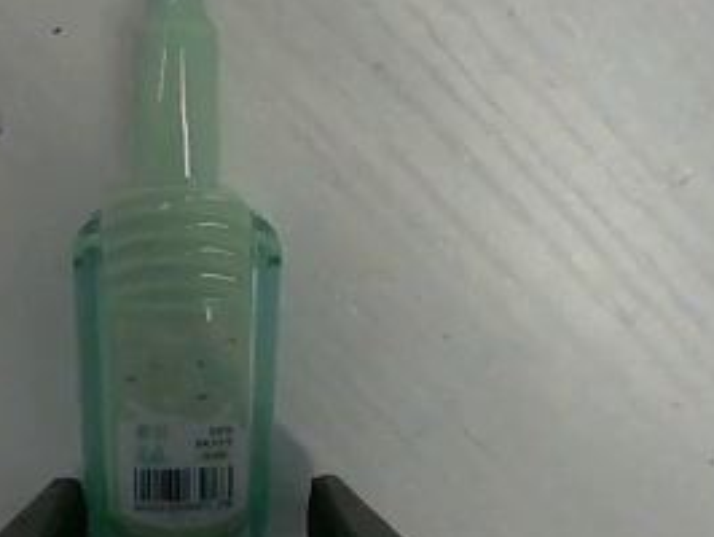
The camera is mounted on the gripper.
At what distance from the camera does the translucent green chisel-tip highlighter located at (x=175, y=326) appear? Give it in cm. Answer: The translucent green chisel-tip highlighter located at (x=175, y=326) sits about 13.2 centimetres away.
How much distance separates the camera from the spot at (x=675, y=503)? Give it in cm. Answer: That's 16.1 centimetres.
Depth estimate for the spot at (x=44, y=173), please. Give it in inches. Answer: About 5.3 inches.
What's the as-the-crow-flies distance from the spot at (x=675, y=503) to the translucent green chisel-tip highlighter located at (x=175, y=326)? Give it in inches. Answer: Around 3.2 inches, point to point.
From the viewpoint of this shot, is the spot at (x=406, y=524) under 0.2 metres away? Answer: yes
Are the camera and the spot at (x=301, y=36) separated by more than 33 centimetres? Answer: no
